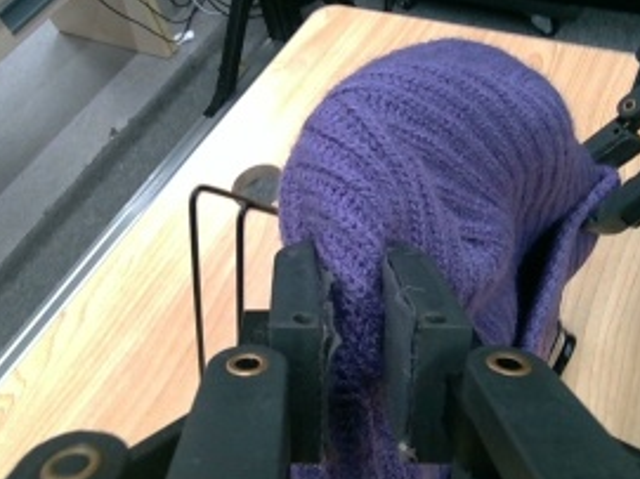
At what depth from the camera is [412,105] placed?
0.405ft

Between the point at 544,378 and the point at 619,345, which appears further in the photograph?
the point at 619,345

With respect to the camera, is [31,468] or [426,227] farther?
[426,227]

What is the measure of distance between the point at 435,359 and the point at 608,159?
196 millimetres

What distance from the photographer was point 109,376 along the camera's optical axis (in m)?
0.371

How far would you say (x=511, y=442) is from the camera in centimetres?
5.7

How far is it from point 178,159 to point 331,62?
0.871 meters

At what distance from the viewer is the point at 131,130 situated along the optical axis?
4.635ft

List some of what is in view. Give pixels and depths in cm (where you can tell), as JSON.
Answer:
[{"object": "stand", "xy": [194, 265]}, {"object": "knit beanie", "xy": [438, 163], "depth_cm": 12.5}]

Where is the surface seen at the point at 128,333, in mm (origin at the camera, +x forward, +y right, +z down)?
(388, -149, 74)

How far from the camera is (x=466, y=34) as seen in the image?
509 millimetres

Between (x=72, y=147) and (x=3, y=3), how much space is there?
1.309 ft

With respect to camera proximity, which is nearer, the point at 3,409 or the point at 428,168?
the point at 428,168

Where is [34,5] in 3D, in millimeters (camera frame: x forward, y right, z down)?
(1189, -680, -557)

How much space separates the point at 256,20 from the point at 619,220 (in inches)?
63.01

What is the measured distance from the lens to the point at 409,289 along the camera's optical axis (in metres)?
0.086

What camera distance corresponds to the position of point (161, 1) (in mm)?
1690

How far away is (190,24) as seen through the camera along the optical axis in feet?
5.394
